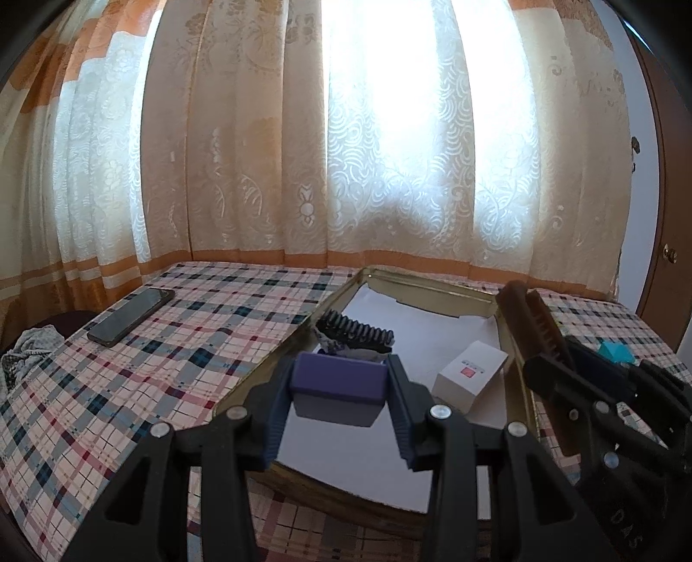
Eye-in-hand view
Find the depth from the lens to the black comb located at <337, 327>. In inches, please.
9.0 in.
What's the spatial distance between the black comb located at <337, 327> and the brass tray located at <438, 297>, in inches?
6.8 in.
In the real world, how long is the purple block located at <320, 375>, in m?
0.038 m.
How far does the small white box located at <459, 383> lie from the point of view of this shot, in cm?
18.9 cm.
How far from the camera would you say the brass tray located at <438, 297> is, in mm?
336 mm.
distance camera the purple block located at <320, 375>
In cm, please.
10.1 cm.
